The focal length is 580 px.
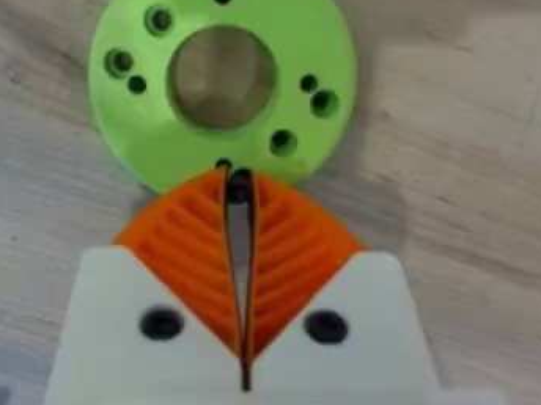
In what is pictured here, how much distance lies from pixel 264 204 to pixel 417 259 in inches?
3.29

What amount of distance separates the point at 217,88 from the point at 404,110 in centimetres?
7.0

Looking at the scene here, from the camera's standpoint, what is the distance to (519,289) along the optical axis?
0.246 m

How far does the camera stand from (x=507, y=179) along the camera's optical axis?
0.230 meters

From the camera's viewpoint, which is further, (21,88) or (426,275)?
(426,275)

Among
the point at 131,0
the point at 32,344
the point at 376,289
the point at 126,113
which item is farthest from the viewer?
the point at 32,344

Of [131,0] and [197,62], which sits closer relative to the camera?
[131,0]

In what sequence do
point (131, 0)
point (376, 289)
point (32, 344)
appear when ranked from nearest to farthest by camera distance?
1. point (376, 289)
2. point (131, 0)
3. point (32, 344)

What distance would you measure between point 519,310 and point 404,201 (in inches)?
2.81

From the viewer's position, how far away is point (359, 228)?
0.230 m

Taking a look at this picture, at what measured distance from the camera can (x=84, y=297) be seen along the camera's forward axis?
142 millimetres

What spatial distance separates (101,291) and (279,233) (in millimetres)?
56

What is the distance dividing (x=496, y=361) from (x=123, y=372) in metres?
0.187

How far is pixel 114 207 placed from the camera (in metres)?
0.217

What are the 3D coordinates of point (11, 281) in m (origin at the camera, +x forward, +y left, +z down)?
(0.222, 0.102, 0.031)

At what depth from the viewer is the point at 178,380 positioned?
123 millimetres

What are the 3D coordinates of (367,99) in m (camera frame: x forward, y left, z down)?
(0.214, -0.035, -0.038)

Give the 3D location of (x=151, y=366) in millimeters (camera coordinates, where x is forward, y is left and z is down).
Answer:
(126, 26, 36)

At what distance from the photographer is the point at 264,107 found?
0.684ft

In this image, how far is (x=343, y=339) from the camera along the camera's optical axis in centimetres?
13.4

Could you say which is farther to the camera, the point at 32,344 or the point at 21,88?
the point at 32,344

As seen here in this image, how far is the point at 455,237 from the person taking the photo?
0.773 ft

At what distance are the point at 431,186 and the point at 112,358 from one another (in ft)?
0.478
